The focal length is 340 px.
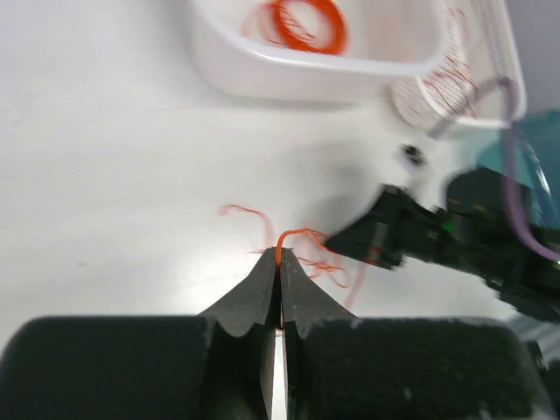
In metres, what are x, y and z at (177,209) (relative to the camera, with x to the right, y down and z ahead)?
(-0.132, -0.008, 0.433)

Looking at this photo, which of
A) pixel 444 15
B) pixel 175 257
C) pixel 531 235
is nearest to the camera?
pixel 531 235

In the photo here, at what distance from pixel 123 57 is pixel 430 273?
55.0 cm

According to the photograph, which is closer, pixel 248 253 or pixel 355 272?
pixel 248 253

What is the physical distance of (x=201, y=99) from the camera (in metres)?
0.470

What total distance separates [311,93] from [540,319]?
1.204ft

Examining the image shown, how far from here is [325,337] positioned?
0.033m

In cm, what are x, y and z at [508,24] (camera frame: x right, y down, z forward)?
(41.0, -34.5, 61.3)

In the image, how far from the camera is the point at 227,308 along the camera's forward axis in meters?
0.082

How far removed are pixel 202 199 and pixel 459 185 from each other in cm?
29.9

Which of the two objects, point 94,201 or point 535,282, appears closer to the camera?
point 535,282

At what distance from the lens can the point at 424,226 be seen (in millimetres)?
390

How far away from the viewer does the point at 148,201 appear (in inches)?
16.65

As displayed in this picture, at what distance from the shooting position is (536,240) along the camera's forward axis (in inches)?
12.20

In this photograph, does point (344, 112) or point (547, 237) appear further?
point (344, 112)

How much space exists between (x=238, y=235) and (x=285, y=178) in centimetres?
10.8

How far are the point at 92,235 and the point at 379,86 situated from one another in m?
0.407

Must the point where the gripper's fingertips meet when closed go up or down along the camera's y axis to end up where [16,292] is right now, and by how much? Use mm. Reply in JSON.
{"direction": "down", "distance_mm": 65}

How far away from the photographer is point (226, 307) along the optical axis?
8.3 cm

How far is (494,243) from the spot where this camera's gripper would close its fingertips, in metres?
0.267

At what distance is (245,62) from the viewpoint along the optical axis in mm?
373

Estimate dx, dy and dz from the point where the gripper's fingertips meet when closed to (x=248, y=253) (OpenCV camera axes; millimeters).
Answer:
(-43, 33, 306)

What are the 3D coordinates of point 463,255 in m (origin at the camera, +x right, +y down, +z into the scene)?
(0.191, 0.042, 0.358)

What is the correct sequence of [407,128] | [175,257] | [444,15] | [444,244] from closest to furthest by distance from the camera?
[444,244] < [175,257] < [444,15] < [407,128]

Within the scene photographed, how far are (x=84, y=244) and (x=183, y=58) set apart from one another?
0.913 feet

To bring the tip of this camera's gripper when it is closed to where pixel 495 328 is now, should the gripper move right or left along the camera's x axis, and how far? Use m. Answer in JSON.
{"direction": "right", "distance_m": 0.023}

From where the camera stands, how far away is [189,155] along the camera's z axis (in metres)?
0.451
